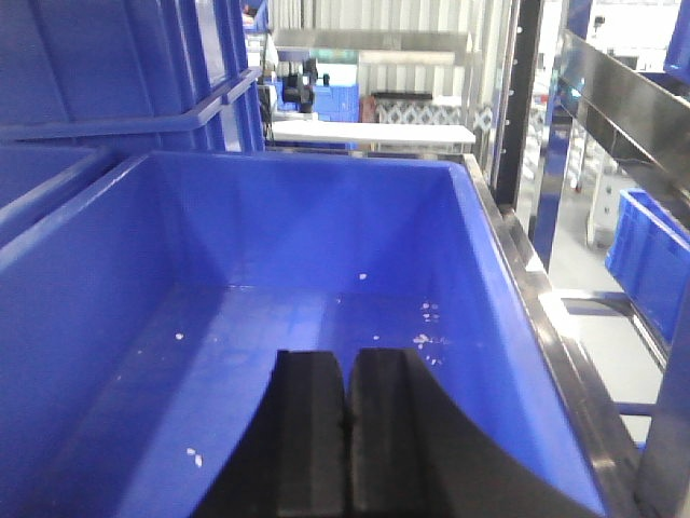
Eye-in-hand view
Between pixel (81, 318) and pixel (212, 242), the one closer to the camera is pixel (81, 318).
Between pixel (552, 42) and pixel (111, 484), the one closer to the camera is pixel (111, 484).
Between pixel (678, 380) and pixel (123, 396), the one closer to the camera is pixel (678, 380).
Relative to the camera, pixel (105, 83) sits at a depth of 22.3 inches.
